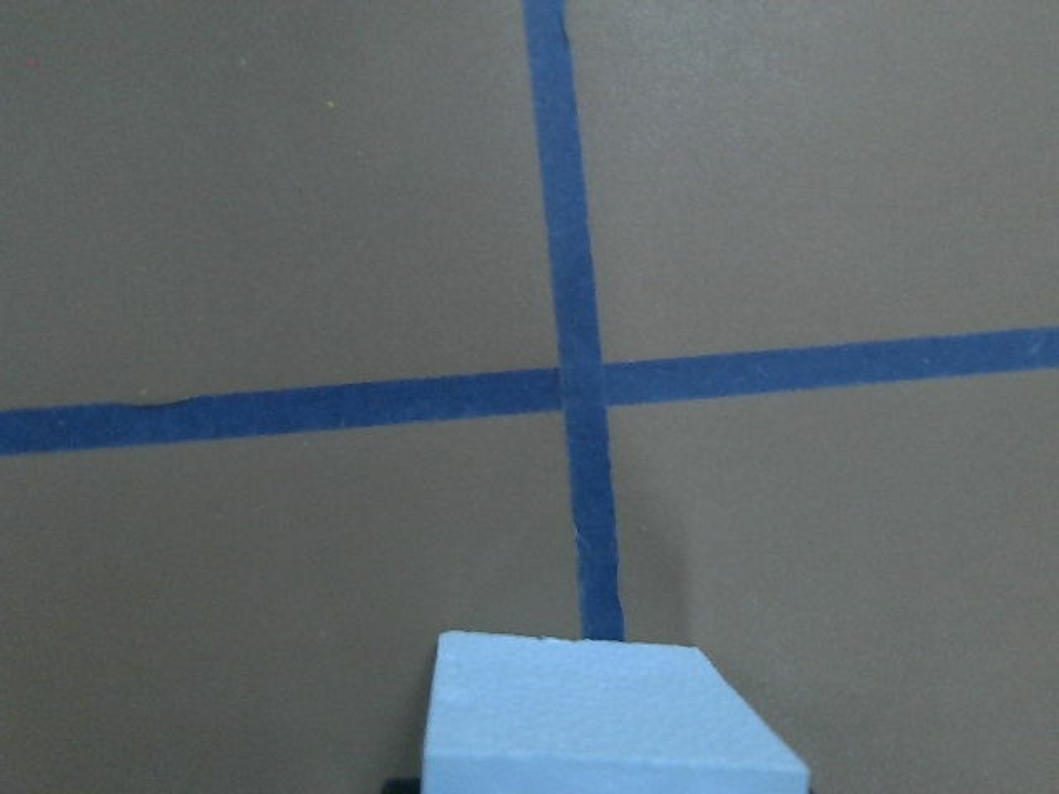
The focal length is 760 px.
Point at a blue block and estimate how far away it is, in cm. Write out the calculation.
Position in the image: (531, 715)
Endpoints: (431, 712), (753, 712)
Span in the image = 753 - 431 = 322 px
Physical span ~ 5.6 cm
Distance = focal length * physical span / span in the image = 760 * 5.6 / 322 = 13.2 cm
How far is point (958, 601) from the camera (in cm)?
18.1
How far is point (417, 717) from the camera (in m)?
0.173
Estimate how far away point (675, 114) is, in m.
0.177
